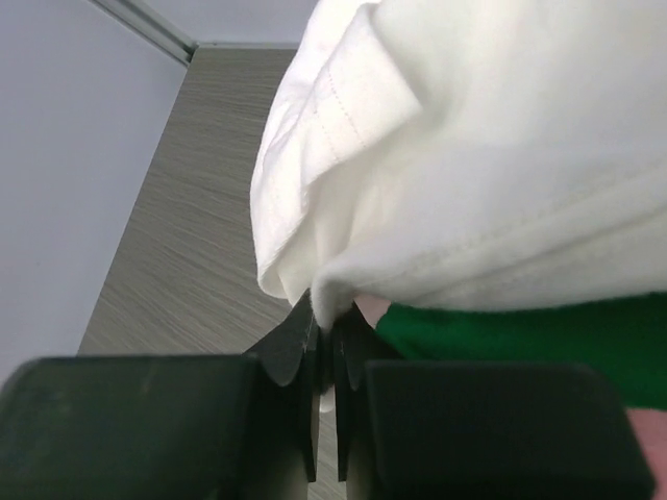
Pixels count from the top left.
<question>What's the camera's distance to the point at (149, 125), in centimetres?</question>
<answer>54.7 cm</answer>
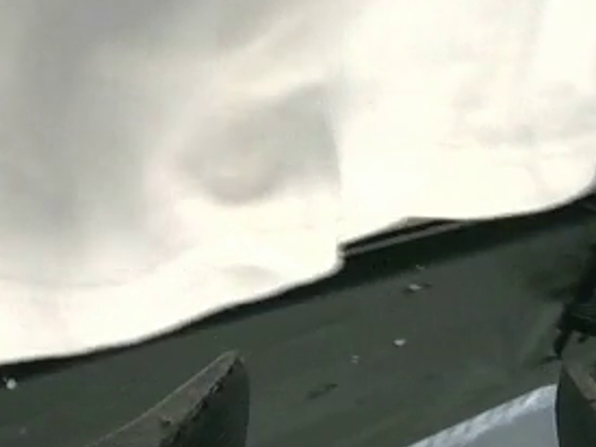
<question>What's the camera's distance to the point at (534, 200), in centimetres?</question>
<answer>27.0 cm</answer>
